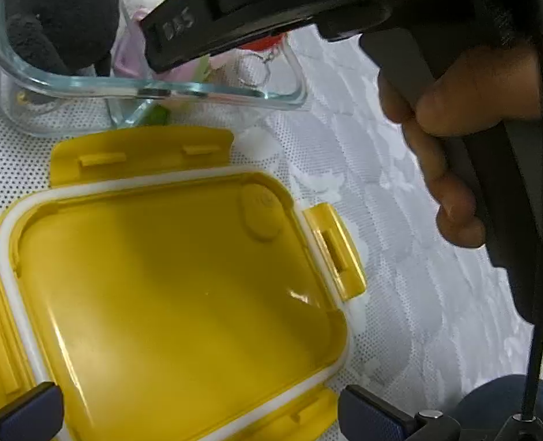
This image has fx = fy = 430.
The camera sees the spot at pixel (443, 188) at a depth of 6 in.
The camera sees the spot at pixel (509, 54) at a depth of 4 in.
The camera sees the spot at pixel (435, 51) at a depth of 4 in.
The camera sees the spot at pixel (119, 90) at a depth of 7 in.
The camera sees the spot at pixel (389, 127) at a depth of 18 in.
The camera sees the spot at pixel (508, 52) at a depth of 4 in.
